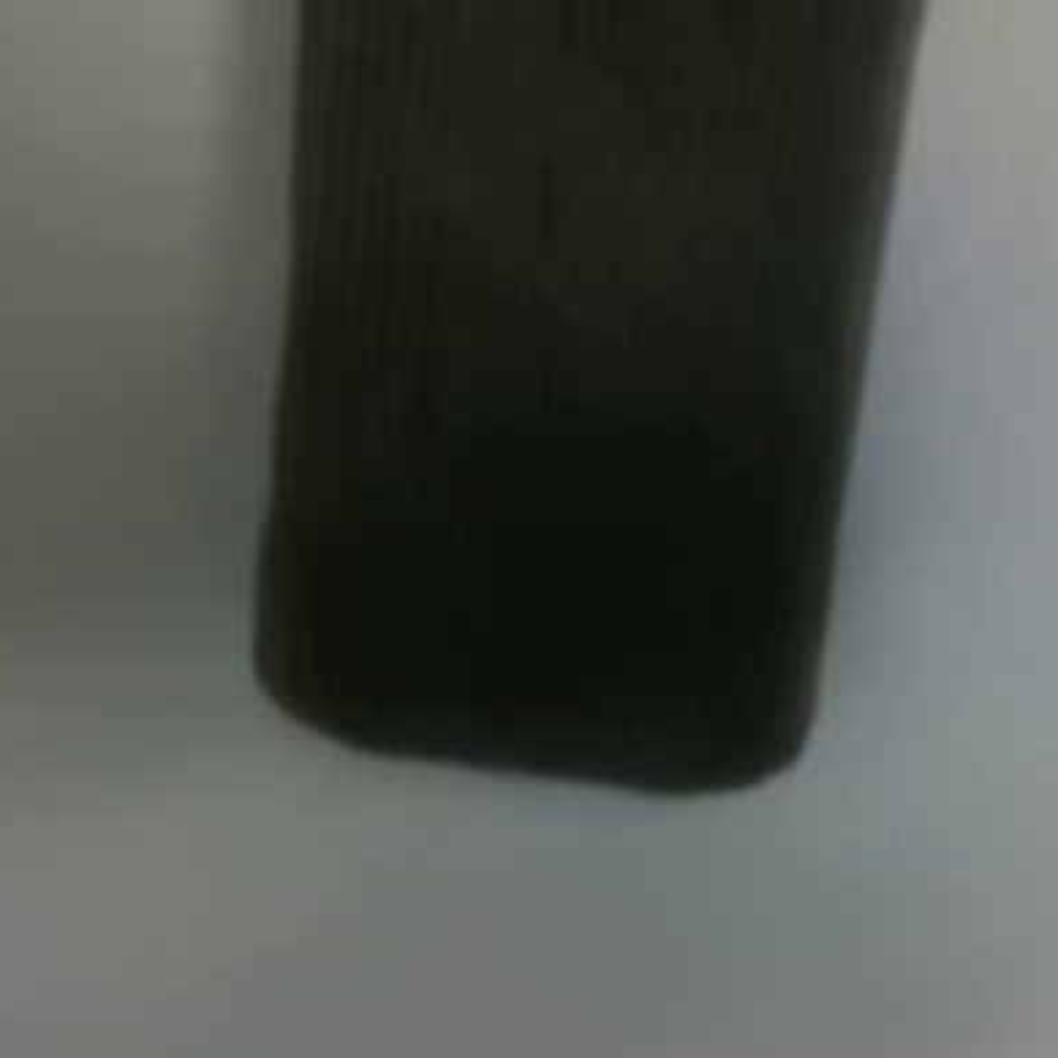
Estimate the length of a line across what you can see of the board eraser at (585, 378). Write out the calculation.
True span ≈ 5.5 cm
Endpoints: (285, 355), (855, 400)
Span in pixels = √((855 − 285)² + (400 − 355)²) = 572 px
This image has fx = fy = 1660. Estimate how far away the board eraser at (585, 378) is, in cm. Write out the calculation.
Distance from the camera = focal length × true span / span in pixels = 1660 × 5.5 / 572 = 16.0 cm
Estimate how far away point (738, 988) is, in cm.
19.8
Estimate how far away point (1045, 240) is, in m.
0.170
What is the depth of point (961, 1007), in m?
0.199
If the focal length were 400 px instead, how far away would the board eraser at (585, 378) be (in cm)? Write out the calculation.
Distance from the camera = focal length × true span / span in pixels = 400 × 5.5 / 572 = 3.8 cm
